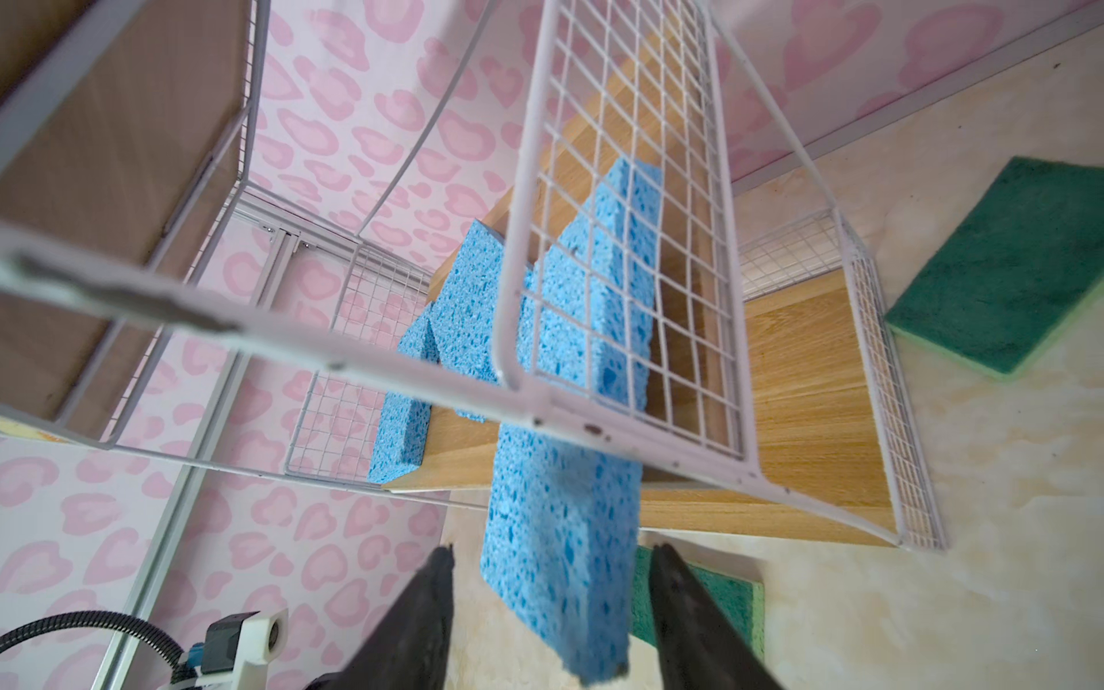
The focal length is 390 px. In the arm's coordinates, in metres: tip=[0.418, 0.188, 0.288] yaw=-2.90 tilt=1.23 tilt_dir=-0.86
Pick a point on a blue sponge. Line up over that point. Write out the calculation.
Blue sponge: at (558, 562)
Going straight down, the gripper lands at: (553, 567)
Offset right in the picture ≈ 0.001 m
Offset up in the picture ≈ 0.002 m
Picture right, in the arm's axes = (cos(yaw), sin(yaw)) = (cos(-2.90), sin(-2.90)) = (-0.971, -0.239)
Picture up, in the arm's axes = (-sin(yaw), cos(yaw)) = (0.239, -0.971)
Move = offset right * picture right + offset up * picture up = 0.001 * (-0.971, -0.239) + 0.002 * (0.239, -0.971) = (0.000, -0.002) m
Goal = tip + move = (0.418, 0.188) + (0.000, -0.002) = (0.418, 0.186) m
Length of the move = sqrt(0.000^2 + (-0.002)^2) = 0.002 m
Already lined up (within 0.02 m)? 0.002 < 0.02, so yes
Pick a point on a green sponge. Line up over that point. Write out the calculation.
Green sponge: at (738, 595)
Going straight down, the gripper lands at: (553, 567)
Offset right in the picture ≈ -0.094 m, after correcting for the viewing angle (in raw pixels, the point is right of the landing spot)
Offset up in the picture ≈ -0.005 m
Picture right, in the arm's axes = (cos(yaw), sin(yaw)) = (cos(-2.90), sin(-2.90)) = (-0.971, -0.239)
Picture up, in the arm's axes = (-sin(yaw), cos(yaw)) = (0.239, -0.971)
Move = offset right * picture right + offset up * picture up = -0.094 * (-0.971, -0.239) + (-0.005) * (0.239, -0.971) = (0.090, 0.027) m
Goal = tip + move = (0.418, 0.188) + (0.090, 0.027) = (0.508, 0.215) m
Length of the move = sqrt(0.090^2 + 0.027^2) = 0.094 m
Already lined up (within 0.02 m)? 0.094 >= 0.02, so no
